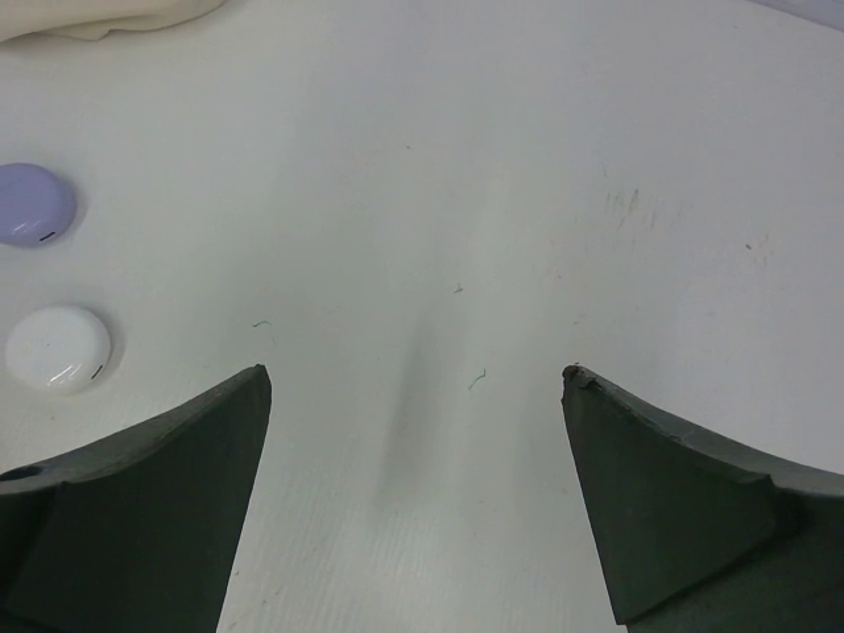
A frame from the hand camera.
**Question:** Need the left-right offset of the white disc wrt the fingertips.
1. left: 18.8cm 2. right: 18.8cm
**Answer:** 1.

